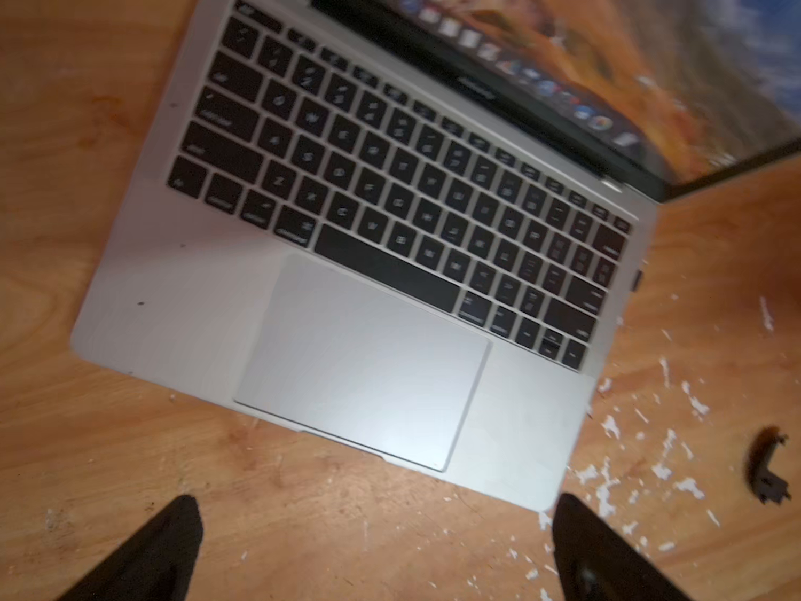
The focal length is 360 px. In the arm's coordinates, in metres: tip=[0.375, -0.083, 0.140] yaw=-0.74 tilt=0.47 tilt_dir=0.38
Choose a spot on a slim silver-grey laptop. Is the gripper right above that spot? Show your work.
Slim silver-grey laptop: at (406, 172)
Going straight down, the gripper lands at: (328, 392)
Gap right in the image ≈ 0.047 m
Gap up in the image ≈ 0.121 m
Image right, in the arm's axes = (cos(yaw), sin(yaw)) = (cos(-0.74), sin(-0.74)) = (0.738, -0.674)
Image up, in the arm's axes = (-sin(yaw), cos(yaw)) = (0.674, 0.738)
Move = gap right · image right + gap up · image up = 0.047 · (0.738, -0.674) + 0.121 · (0.674, 0.738) = (0.116, 0.058) m
Target = tip + move = (0.375, -0.083) + (0.116, 0.058) = (0.491, -0.025) m
Length of the move = √(0.116² + 0.058²) = 0.130 m
Lined up (within 0.02 m)? 0.130 ≥ 0.02, so no
